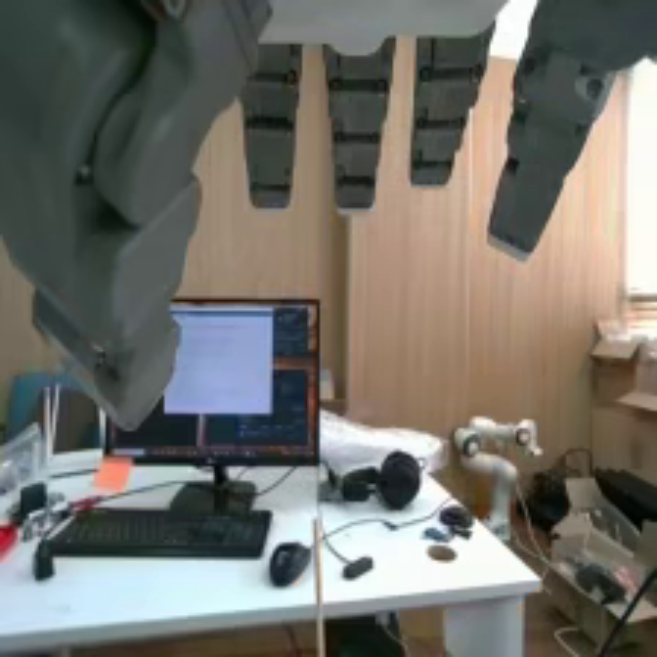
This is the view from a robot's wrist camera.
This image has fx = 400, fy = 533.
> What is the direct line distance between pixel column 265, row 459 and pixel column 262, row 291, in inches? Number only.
68.6
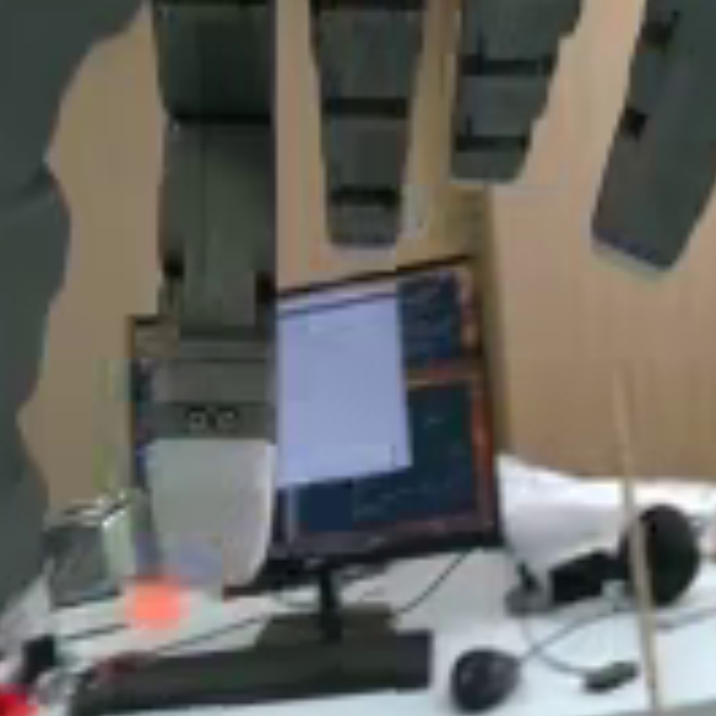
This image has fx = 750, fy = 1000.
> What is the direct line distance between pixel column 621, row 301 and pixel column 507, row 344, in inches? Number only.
16.2
